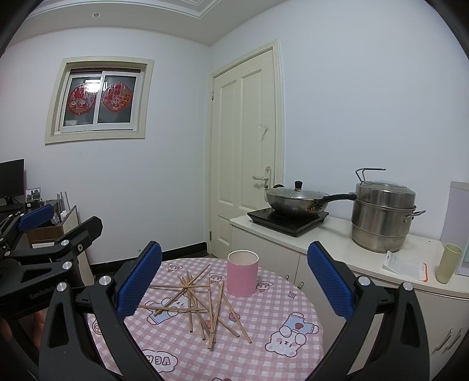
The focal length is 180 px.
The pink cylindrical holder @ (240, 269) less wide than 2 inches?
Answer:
nope
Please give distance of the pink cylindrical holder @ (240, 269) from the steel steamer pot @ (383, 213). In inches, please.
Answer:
19.4 inches
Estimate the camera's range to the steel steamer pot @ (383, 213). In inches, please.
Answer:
17.4 inches
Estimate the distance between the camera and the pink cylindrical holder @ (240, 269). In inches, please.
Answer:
16.0 inches
